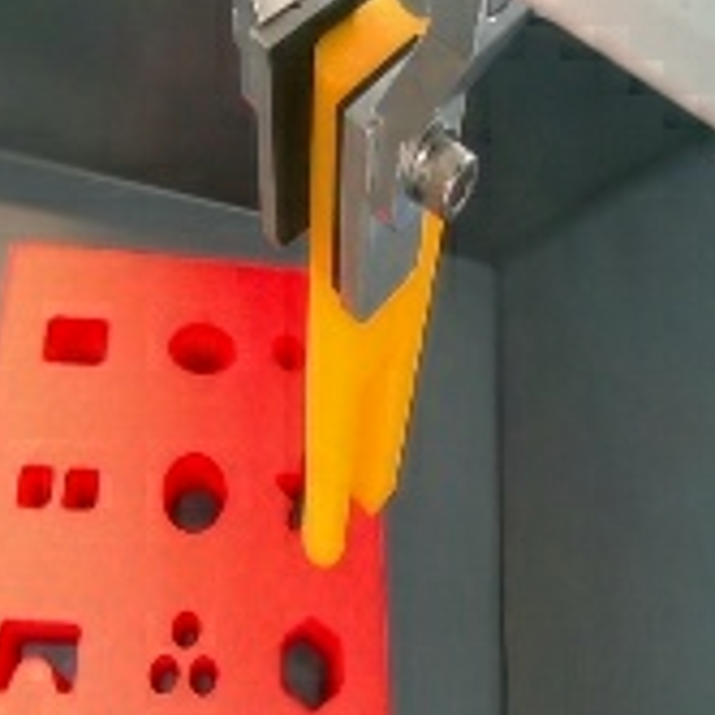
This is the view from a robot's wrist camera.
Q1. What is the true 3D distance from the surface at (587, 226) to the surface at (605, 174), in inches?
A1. About 1.1 inches.

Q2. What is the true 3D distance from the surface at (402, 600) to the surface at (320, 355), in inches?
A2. About 10.8 inches.

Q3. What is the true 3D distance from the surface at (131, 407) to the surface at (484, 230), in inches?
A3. About 11.0 inches.

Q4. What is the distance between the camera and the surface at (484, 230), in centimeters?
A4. That's 51.6 centimeters.

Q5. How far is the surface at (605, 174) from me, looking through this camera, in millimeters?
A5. Depth: 481 millimeters.

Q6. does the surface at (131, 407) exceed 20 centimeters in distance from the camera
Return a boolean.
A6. true

